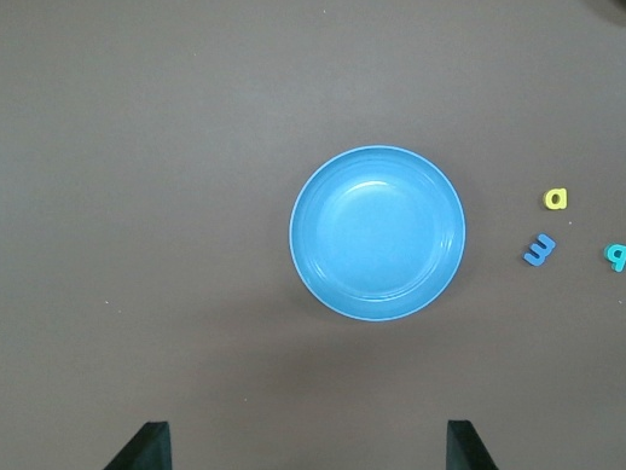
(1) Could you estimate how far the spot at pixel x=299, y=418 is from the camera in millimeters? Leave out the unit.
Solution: 570
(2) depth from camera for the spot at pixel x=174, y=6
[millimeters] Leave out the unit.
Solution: 522
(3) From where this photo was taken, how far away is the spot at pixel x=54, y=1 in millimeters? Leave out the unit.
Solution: 525
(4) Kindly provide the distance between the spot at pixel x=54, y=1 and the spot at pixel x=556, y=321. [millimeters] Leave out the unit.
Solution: 675
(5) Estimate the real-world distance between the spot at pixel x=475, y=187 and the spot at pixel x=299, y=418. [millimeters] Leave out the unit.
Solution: 350
